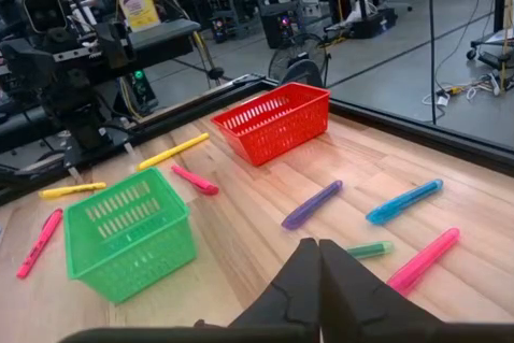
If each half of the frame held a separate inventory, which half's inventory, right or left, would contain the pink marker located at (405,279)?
right
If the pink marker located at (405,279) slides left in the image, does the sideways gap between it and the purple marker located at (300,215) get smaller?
yes
